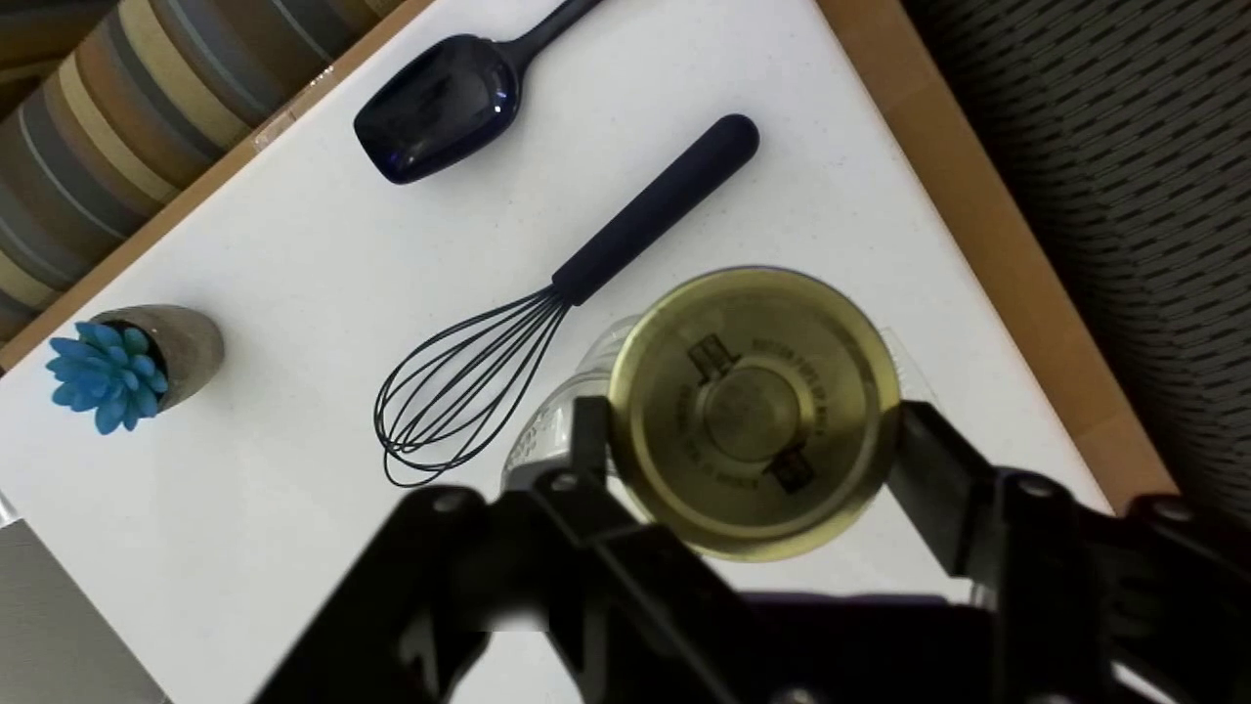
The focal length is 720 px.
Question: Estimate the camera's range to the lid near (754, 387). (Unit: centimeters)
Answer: 15.4 cm

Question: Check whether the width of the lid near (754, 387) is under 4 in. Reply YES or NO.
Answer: YES

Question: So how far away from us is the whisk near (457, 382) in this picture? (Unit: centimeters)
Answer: 41.8 cm

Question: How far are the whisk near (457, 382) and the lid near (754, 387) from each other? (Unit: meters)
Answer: 0.292 m

